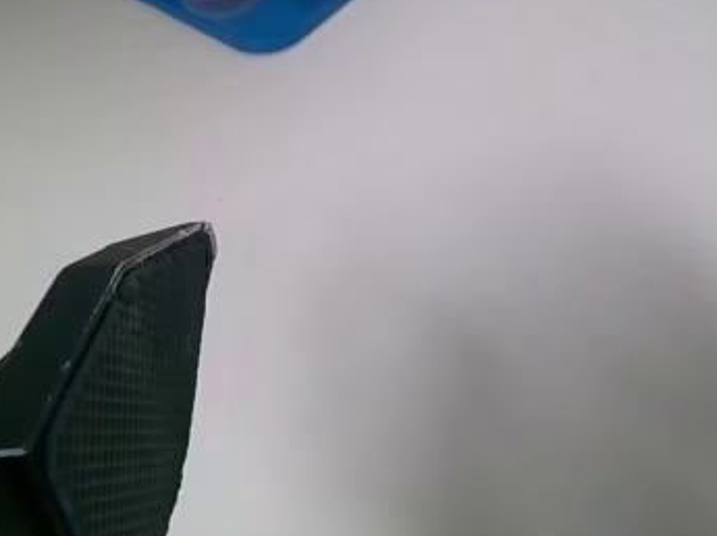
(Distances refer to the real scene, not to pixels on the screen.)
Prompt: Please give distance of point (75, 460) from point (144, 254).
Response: 2.4 centimetres.

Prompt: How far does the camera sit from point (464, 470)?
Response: 18.0 centimetres.

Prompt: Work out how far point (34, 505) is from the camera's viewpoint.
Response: 6.4 centimetres.

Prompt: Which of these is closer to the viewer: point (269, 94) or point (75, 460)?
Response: Point (75, 460).

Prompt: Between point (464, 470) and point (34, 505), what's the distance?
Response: 12.8 centimetres.

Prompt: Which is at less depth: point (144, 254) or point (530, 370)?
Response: Point (144, 254).

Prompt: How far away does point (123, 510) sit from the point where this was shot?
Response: 7.4 centimetres.

